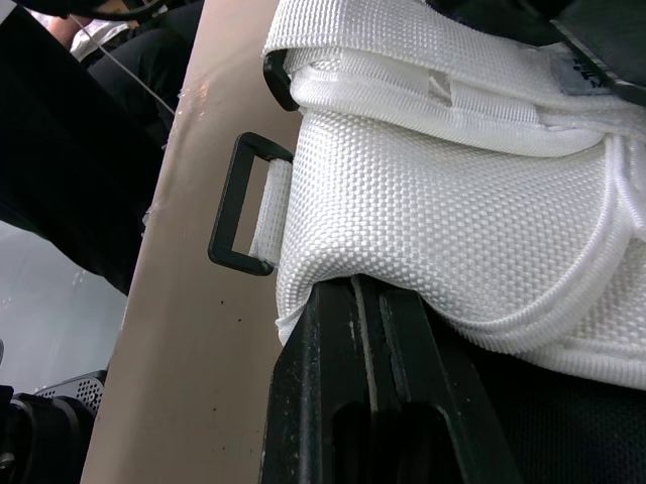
How far back from the lens is pixel (322, 74)? Reply in plain English.
Answer: That's 3.4 in.
Looking at this photo, what's the depth of pixel (186, 170)? Reply in plain English.
Answer: It's about 8.8 in away.
What distance is pixel (620, 317) from the camera at? Reply in plain English.
Answer: 2.7 in, roughly.
how far apart pixel (186, 170) and pixel (334, 104)
Reply in plain English.
Answer: That's roughly 6.3 in.
